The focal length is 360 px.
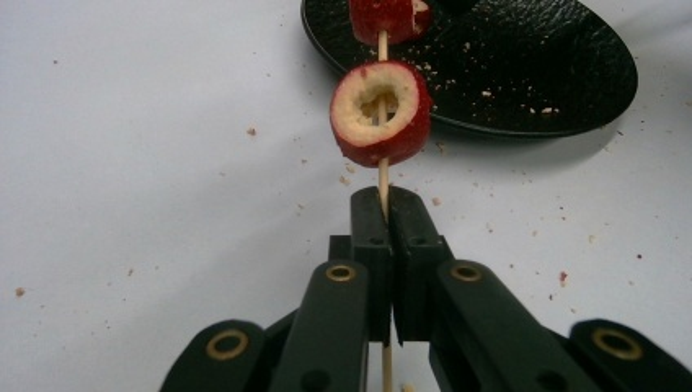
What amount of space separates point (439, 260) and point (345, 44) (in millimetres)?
165

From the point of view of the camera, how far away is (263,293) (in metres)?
0.13

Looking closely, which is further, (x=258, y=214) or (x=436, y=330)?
(x=258, y=214)

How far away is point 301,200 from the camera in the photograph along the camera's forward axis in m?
0.16

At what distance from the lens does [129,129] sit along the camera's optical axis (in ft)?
0.56

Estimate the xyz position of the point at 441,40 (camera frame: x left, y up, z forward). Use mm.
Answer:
(-63, 104, 235)

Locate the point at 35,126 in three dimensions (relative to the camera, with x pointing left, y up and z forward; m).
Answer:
(0.148, 0.033, 0.167)

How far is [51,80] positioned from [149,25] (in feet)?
0.23

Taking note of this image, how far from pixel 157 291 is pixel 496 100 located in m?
0.19

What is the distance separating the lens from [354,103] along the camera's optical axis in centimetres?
8.9

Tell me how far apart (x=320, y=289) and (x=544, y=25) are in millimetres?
277

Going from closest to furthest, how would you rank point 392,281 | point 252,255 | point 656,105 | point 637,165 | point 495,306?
point 495,306, point 392,281, point 252,255, point 637,165, point 656,105

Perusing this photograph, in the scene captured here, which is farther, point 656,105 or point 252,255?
point 656,105

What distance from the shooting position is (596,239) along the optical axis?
6.39 inches

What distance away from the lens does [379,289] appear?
77 mm

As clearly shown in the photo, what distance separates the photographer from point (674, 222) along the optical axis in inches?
6.80

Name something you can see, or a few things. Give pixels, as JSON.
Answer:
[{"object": "thin wooden skewer", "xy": [384, 175]}]

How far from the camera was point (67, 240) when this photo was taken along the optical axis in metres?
0.14
